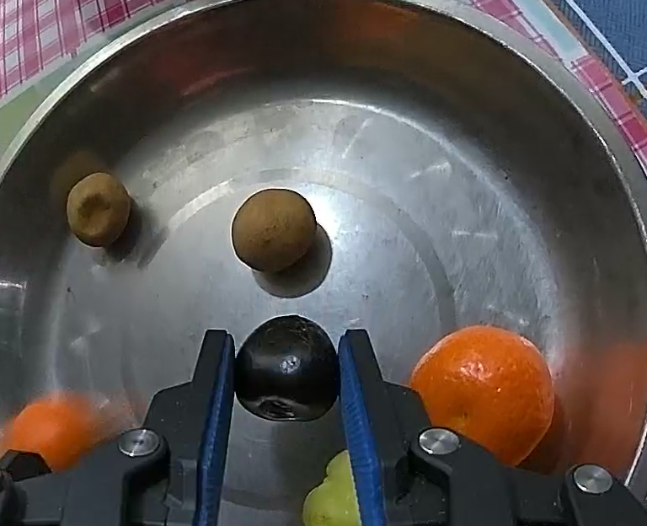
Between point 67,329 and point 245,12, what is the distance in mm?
132

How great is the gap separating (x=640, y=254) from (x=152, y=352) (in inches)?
6.02

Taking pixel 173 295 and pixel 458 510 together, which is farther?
pixel 173 295

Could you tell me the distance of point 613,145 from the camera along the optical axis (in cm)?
12.4

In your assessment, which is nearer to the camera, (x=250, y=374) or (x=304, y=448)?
(x=250, y=374)

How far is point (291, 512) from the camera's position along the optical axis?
0.15m

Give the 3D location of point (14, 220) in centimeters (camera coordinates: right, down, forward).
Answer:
(-11.3, -1.4, 16.6)

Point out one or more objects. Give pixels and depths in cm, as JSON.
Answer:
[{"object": "steel bowl", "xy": [612, 174], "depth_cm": 12.4}, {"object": "dark fruit", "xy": [287, 369], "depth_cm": 11.5}]

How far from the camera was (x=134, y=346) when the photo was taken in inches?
6.68

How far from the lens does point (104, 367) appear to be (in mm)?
169

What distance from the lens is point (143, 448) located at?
76mm

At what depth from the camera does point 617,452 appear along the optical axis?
0.11m

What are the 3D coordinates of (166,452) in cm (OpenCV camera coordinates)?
(-2.5, 3.1, 7.7)

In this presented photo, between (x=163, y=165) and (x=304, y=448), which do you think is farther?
(x=163, y=165)

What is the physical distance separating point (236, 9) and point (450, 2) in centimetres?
7.3

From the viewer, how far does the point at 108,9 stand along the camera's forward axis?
0.708ft

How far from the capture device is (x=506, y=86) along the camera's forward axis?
143 millimetres

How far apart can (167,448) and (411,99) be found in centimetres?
13.4
